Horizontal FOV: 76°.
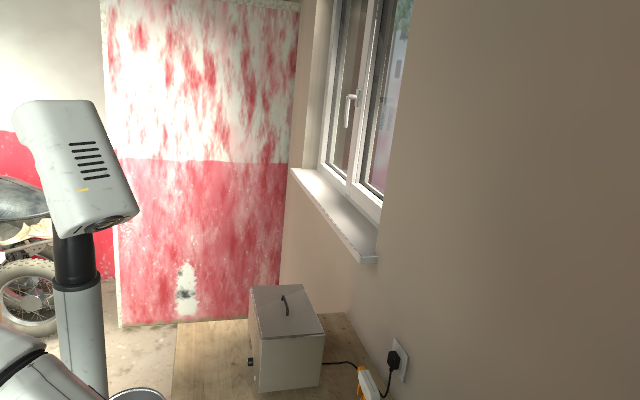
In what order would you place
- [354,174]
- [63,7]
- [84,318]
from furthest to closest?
[63,7] > [354,174] > [84,318]

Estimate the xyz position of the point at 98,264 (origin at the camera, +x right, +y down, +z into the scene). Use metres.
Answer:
(-1.688, 0.492, 3.127)

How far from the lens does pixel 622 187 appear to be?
0.539 meters

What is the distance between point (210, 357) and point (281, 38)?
178.2cm

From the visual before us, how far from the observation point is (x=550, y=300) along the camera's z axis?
2.124ft

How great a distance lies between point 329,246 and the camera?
1.752m

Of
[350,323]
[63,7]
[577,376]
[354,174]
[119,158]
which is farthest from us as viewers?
[63,7]

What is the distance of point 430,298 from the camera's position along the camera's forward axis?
3.225 ft

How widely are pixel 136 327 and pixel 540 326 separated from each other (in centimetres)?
260.2

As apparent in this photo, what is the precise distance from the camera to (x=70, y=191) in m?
0.412

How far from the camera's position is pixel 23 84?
263.3 centimetres

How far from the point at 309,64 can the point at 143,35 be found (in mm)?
891

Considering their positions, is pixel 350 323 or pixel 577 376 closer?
pixel 577 376

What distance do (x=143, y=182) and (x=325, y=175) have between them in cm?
109.6

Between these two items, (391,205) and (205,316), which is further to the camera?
(205,316)

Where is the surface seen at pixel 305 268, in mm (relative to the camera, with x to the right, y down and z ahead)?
(-76, 358, 2143)

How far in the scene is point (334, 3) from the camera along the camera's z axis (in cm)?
199.8

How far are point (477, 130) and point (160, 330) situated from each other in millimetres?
2481

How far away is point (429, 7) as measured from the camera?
3.288ft

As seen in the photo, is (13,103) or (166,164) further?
(13,103)

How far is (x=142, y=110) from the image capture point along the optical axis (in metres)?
2.271

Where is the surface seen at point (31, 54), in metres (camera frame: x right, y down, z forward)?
(-1.824, -0.920, 2.593)

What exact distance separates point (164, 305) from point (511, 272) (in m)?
2.437
